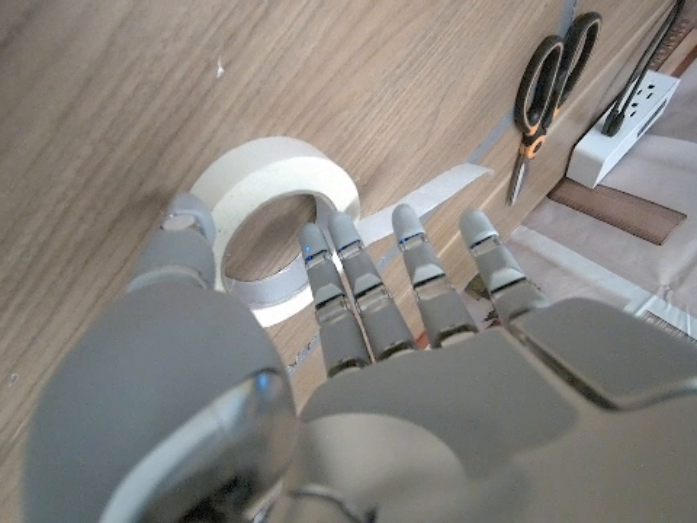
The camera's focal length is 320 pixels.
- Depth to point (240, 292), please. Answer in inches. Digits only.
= 8.2
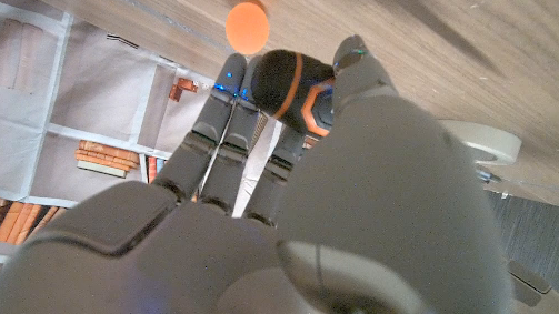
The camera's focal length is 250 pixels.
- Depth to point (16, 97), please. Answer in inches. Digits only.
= 19.3
